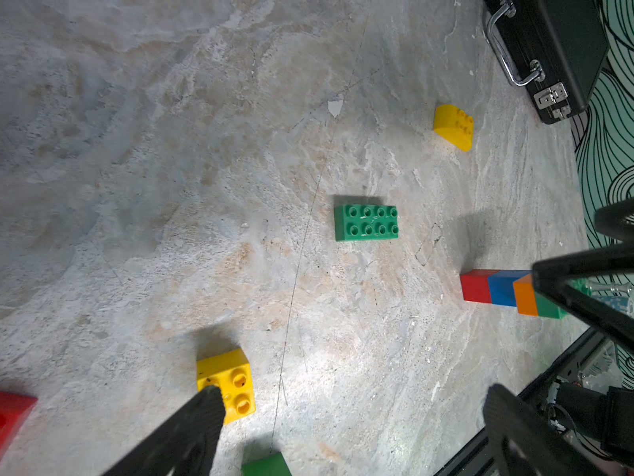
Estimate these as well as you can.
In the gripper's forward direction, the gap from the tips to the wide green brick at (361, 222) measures 175 millimeters.
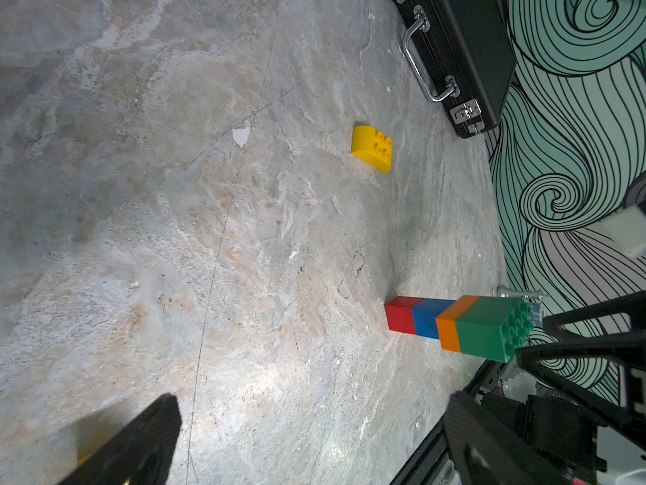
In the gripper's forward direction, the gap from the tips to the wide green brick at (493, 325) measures 121 millimeters.
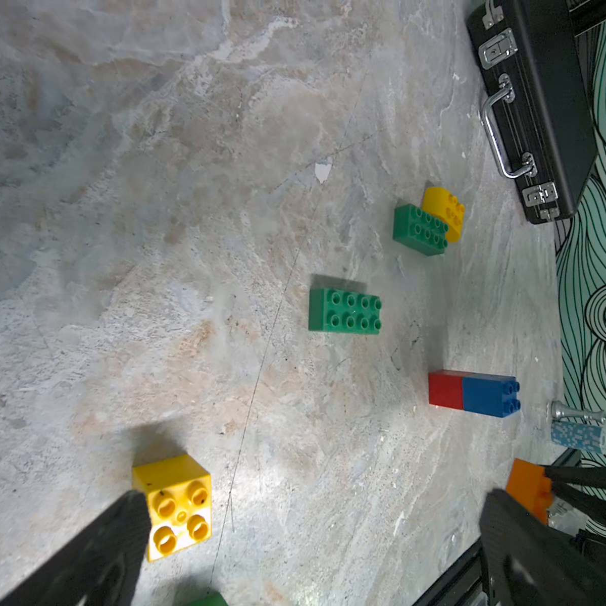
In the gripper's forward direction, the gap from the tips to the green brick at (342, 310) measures 181 millimeters.
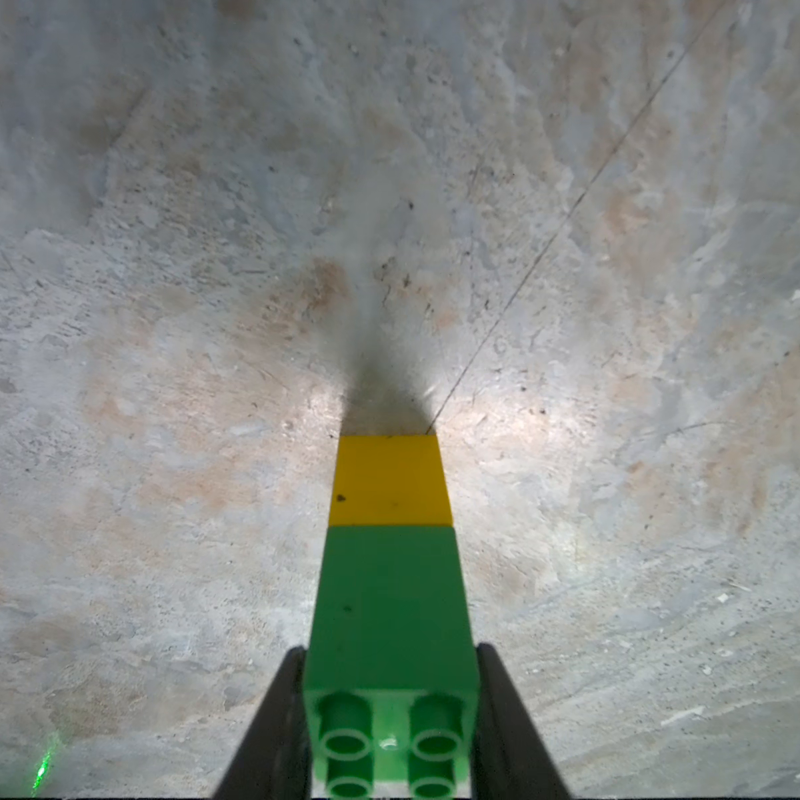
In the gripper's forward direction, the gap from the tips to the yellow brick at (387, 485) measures 37 millimeters.
